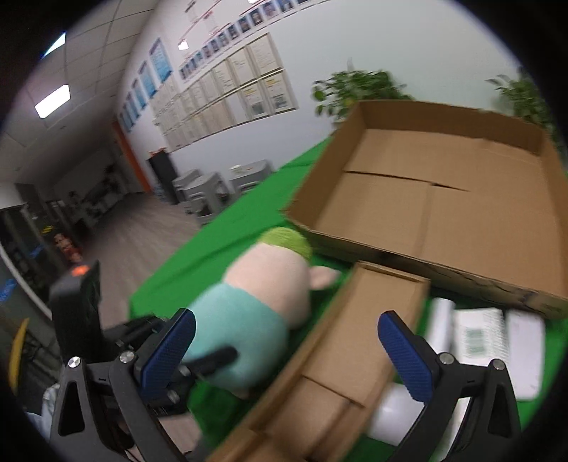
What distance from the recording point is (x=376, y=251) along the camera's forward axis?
232 millimetres

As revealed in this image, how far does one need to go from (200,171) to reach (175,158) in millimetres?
755

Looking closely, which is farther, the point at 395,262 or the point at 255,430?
the point at 395,262

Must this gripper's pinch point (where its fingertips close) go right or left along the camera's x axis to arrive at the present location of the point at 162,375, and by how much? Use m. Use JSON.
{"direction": "left", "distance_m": 0.051}

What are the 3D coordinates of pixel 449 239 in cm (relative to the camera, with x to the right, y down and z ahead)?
(22.3, -0.9, 23.5)

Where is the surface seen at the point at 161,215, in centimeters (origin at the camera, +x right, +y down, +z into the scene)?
(-199.4, -49.4, 309.4)

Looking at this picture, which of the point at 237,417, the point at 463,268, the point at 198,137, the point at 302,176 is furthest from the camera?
the point at 198,137

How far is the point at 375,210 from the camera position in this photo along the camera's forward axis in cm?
31.8

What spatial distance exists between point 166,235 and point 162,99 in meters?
1.869

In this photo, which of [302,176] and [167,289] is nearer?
[167,289]

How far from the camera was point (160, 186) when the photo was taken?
10.423 feet

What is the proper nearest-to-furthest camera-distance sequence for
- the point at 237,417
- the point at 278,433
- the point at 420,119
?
the point at 278,433 < the point at 237,417 < the point at 420,119

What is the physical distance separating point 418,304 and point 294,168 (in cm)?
61.0

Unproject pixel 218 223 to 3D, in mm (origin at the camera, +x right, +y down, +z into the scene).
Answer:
(-177, -61, 557)

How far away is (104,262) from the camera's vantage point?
2715 mm

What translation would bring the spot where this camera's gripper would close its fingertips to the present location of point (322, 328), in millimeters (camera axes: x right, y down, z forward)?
(34, 42, 68)

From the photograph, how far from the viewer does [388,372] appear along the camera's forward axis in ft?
0.482

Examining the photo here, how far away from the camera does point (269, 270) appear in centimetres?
21.5

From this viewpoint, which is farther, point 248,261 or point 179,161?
point 179,161

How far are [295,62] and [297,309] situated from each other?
1508mm

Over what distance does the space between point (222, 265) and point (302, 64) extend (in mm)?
1368

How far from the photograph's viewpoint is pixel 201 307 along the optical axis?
182 mm

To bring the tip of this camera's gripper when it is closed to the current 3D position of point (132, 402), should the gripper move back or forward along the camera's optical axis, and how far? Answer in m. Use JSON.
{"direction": "back", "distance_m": 0.088}

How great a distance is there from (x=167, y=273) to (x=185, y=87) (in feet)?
7.739

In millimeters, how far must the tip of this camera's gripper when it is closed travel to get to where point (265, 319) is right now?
66

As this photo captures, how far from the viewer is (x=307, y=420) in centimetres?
14.9

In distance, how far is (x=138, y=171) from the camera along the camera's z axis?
4386mm
